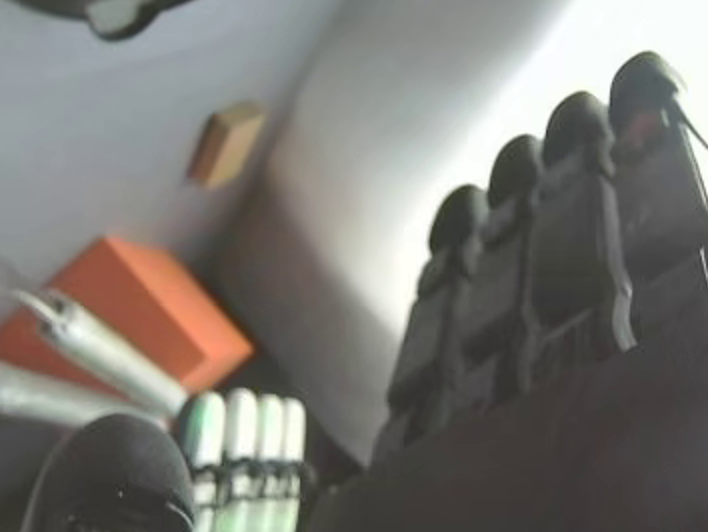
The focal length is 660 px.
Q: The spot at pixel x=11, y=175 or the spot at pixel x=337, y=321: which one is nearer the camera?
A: spot at pixel x=11, y=175
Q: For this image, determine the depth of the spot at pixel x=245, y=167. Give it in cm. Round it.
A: 50
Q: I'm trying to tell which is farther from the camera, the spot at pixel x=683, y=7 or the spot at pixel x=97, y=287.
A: spot at pixel x=97, y=287
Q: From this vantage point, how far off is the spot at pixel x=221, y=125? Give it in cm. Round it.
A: 41
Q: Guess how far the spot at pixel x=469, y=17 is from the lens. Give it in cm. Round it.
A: 38
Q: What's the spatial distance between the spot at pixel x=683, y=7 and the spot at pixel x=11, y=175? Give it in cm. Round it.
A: 33
